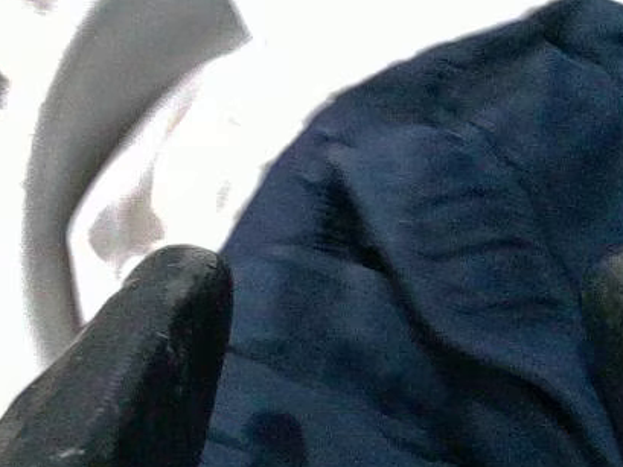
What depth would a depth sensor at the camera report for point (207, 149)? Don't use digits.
Twenty-six centimetres.
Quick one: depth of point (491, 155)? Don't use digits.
Fifteen centimetres.
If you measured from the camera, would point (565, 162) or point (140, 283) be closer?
Point (140, 283).
